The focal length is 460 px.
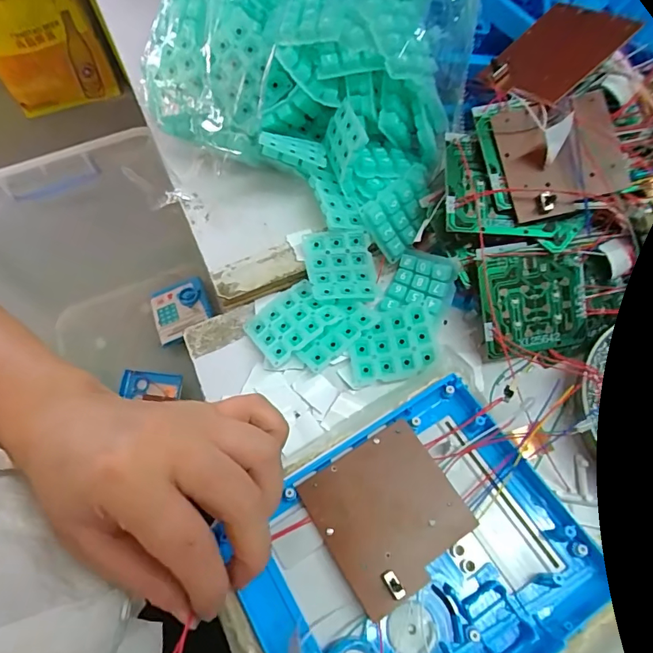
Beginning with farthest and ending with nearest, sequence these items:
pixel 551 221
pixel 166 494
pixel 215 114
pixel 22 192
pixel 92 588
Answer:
pixel 22 192 > pixel 215 114 > pixel 551 221 > pixel 92 588 > pixel 166 494

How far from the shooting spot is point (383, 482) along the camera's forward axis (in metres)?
0.248

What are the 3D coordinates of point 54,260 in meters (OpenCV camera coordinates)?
(-0.537, -0.130, 0.899)

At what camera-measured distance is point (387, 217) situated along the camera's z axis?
33.7 centimetres

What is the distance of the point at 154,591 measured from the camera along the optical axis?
0.199m

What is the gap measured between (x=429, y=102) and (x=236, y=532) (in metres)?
0.318

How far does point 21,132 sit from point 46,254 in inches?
38.03

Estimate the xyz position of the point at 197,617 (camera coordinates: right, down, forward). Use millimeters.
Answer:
(-56, 126, 197)

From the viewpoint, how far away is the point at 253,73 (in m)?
0.328

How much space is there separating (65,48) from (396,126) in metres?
1.361

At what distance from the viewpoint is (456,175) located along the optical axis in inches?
11.92

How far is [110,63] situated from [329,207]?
136.0 cm

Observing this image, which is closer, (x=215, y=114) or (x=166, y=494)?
(x=166, y=494)

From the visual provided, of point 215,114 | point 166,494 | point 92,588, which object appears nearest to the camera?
point 166,494

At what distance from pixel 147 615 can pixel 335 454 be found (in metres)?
0.174

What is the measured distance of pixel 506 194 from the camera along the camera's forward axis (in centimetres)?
29.0

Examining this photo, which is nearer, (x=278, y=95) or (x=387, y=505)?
(x=387, y=505)

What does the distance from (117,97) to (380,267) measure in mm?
1432

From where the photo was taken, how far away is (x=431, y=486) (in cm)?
24.8

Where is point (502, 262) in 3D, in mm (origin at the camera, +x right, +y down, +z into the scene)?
(117, -42, 301)

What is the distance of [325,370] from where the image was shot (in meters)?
0.319

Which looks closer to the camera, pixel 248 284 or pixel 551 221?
pixel 551 221

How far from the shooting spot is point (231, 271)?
343 mm
